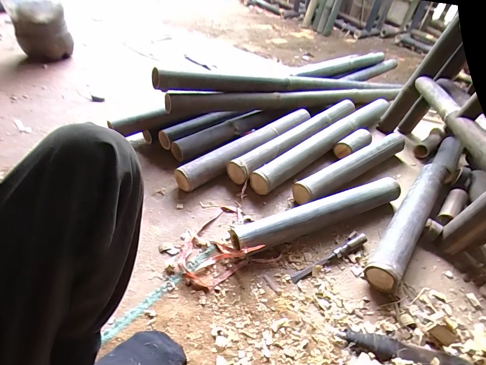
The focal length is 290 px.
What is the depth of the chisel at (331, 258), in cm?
74.2
